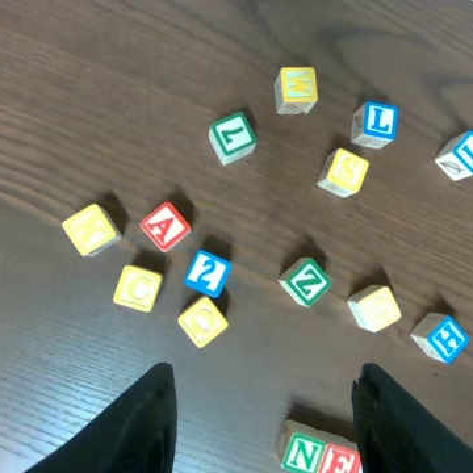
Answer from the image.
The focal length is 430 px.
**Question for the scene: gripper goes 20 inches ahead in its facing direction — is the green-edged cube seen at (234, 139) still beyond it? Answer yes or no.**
no

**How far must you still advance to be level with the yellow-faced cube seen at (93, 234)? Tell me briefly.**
8.8 inches.

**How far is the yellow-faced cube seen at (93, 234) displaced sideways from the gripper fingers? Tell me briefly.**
5.0 inches left.

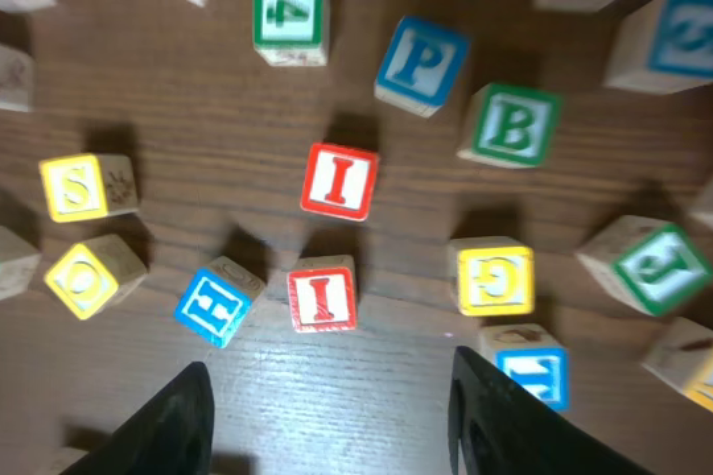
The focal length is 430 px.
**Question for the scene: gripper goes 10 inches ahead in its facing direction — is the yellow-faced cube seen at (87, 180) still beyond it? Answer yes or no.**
no

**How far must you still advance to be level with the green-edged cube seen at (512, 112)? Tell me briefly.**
4.4 inches.

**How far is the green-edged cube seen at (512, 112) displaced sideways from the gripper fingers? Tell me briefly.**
3.1 inches right.

